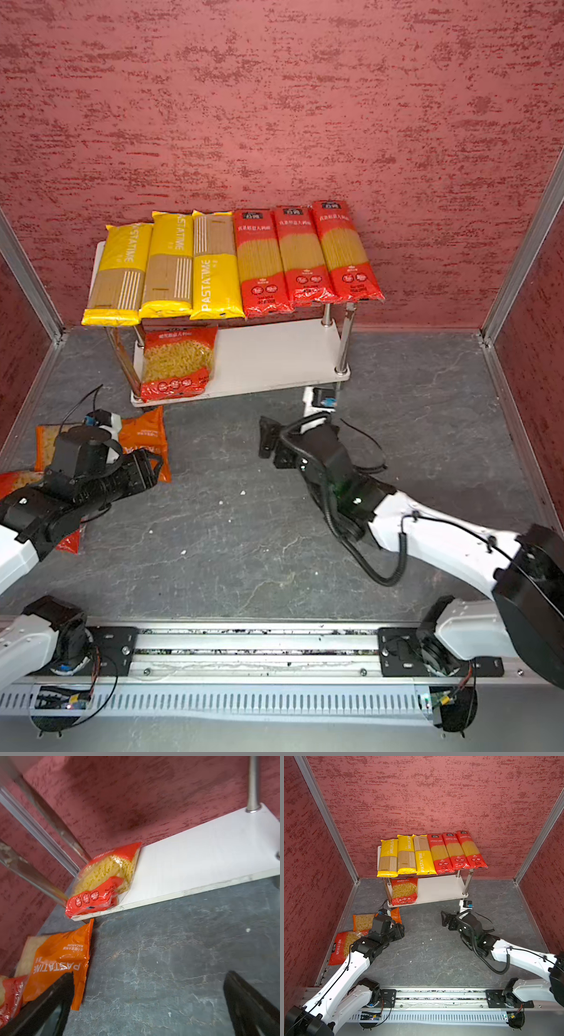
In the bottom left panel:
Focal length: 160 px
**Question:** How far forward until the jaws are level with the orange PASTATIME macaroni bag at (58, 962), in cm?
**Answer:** 19.1 cm

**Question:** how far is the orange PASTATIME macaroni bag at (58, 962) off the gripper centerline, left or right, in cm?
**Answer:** 19.4 cm to the left

